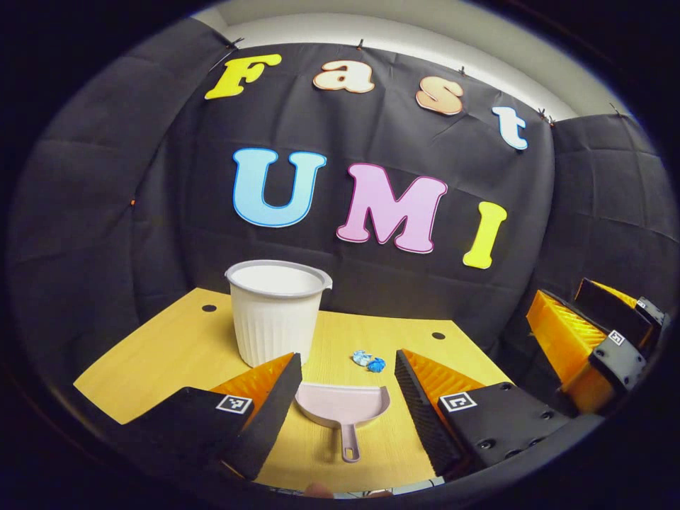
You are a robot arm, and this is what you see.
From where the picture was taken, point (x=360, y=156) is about seven hundred seventy-two millimetres away.
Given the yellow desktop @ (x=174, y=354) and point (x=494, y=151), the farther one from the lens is point (x=494, y=151).
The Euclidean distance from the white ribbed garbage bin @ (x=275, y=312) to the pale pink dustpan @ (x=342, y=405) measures two hundred fifty-six millimetres.
